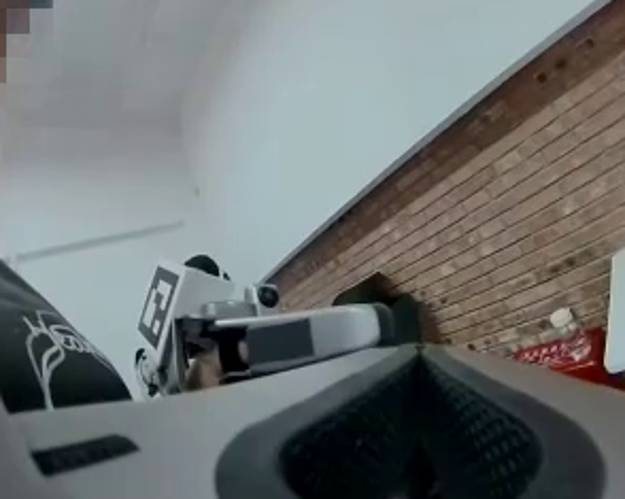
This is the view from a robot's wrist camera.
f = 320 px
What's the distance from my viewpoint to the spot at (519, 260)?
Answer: Around 39.7 inches.
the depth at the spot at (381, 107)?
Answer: I'd estimate 44.9 inches.
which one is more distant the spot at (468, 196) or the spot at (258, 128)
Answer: the spot at (258, 128)
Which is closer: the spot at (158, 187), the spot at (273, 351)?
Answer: That would be the spot at (273, 351).
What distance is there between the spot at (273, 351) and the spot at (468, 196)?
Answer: Somewhere around 44.6 inches.
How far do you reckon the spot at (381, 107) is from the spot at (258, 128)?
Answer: Somewhere around 36.2 inches.
